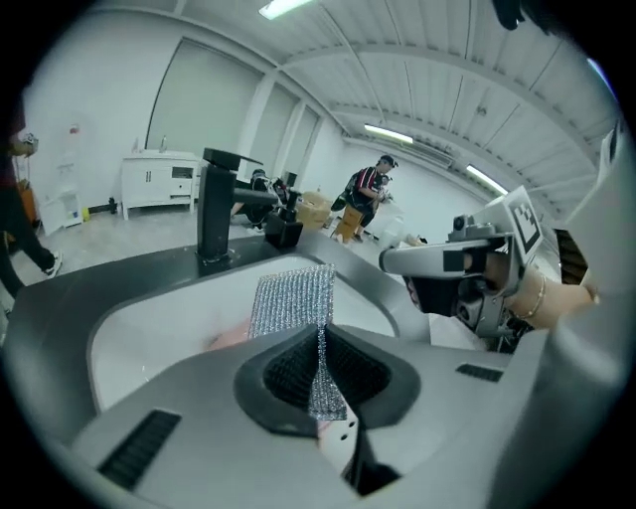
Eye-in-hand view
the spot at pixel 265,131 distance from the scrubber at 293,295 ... 3.49 meters.
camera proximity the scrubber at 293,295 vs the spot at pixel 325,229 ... The scrubber at 293,295.
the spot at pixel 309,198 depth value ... 2.81 meters.
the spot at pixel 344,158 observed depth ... 4.11 meters.
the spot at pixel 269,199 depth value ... 0.28 meters.
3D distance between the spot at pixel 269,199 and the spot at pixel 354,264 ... 0.30 meters.
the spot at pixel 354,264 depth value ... 0.45 meters.
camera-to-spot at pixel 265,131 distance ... 2.39 meters.
